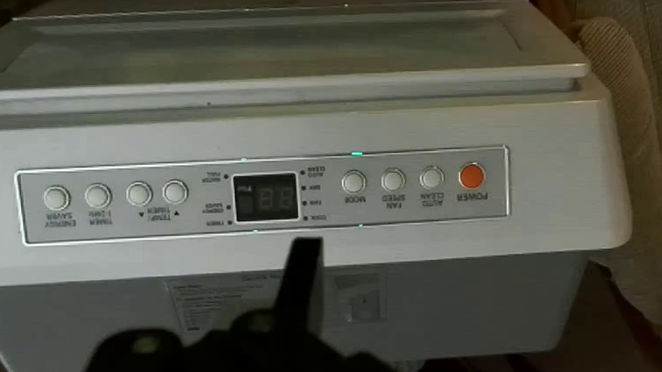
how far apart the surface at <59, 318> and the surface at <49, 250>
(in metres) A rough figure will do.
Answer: approximately 0.07 metres
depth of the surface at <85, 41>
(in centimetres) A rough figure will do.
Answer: approximately 51 centimetres
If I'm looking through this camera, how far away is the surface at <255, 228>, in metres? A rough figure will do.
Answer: approximately 0.42 metres
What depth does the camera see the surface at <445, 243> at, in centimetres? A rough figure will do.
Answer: approximately 42 centimetres
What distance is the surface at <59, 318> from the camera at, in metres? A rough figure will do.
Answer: approximately 0.47 metres
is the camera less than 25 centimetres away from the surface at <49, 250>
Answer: no
